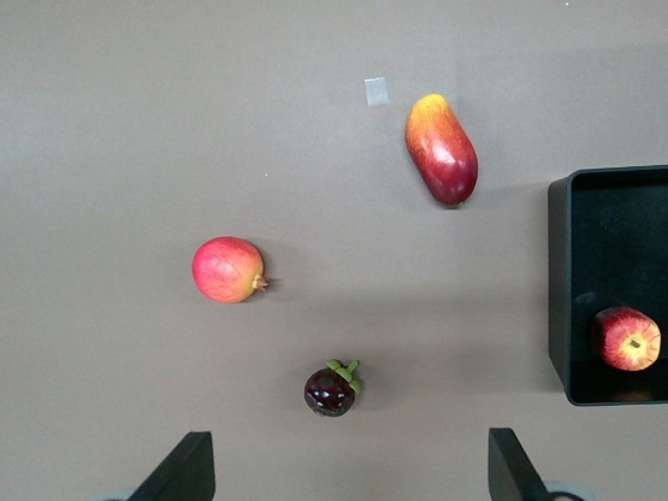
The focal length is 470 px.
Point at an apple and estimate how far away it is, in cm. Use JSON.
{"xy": [624, 334], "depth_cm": 50.1}
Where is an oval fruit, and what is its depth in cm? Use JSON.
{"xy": [442, 151], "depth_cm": 48.5}
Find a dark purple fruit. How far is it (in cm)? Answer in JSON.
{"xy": [332, 390], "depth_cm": 54.5}
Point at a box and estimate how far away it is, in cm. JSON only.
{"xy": [634, 231], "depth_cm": 54.1}
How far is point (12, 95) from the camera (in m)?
0.558
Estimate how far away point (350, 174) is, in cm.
54.7
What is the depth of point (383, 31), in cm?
52.0
